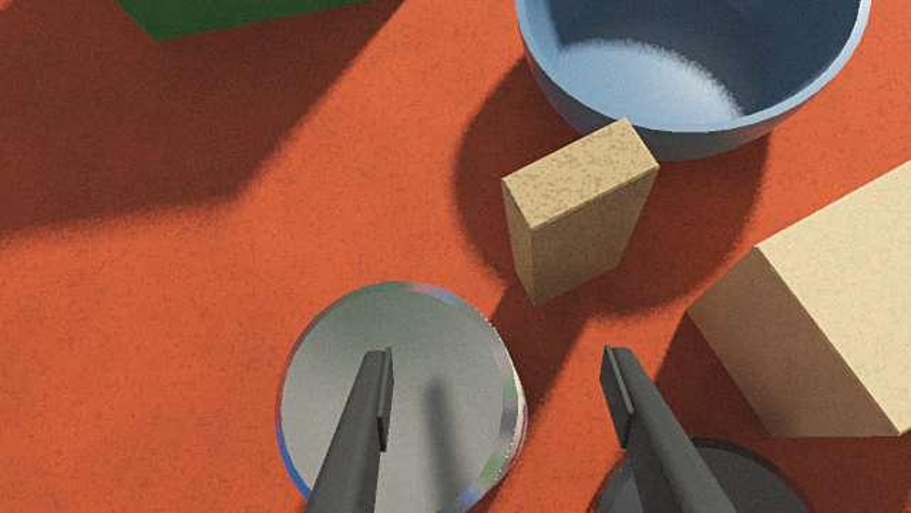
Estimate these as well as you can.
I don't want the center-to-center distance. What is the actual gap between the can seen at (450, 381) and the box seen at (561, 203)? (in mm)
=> 29
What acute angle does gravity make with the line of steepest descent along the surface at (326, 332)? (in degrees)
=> 90
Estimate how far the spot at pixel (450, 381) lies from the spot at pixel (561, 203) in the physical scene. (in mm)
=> 64
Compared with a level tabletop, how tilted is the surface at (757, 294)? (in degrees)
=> 90
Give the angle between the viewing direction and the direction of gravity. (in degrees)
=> 19
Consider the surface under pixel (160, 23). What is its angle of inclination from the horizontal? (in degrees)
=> 90
